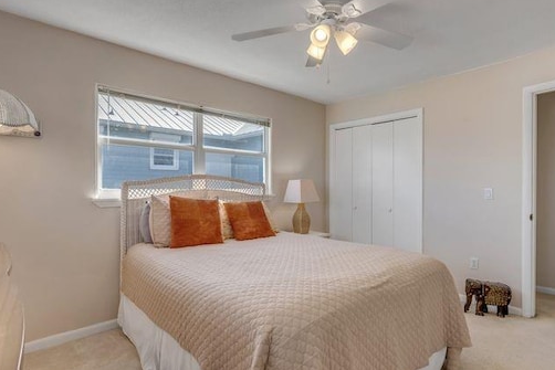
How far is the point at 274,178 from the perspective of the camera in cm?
406

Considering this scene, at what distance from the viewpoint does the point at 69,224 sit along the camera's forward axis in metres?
2.64

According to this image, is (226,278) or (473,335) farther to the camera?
(473,335)

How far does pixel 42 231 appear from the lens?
2.52m

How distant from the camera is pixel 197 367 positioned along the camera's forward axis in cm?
155

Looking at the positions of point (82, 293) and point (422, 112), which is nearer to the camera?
point (82, 293)

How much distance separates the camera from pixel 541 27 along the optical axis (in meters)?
2.38

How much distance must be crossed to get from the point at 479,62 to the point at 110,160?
356cm

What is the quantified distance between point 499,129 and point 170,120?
3.24 metres

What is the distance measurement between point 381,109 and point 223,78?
1.97 meters

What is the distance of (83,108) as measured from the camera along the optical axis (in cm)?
272

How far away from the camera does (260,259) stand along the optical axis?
211cm

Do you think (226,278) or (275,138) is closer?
(226,278)

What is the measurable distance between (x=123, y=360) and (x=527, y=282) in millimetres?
3439

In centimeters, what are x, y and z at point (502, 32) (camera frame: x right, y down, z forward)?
(177, -120, 248)

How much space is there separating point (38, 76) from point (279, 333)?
2.62 meters

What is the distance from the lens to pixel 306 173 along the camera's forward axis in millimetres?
4436

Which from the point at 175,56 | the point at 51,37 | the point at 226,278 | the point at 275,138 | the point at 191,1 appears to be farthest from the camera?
the point at 275,138

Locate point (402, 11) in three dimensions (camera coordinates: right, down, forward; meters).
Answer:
(0.87, -1.19, 2.22)

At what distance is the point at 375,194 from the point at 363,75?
4.91 feet

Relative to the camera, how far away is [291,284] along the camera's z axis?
1506 mm

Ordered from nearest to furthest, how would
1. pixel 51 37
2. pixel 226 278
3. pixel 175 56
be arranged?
pixel 226 278 → pixel 51 37 → pixel 175 56

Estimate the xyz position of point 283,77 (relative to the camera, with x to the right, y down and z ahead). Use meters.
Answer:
(0.08, -1.18, 3.61)
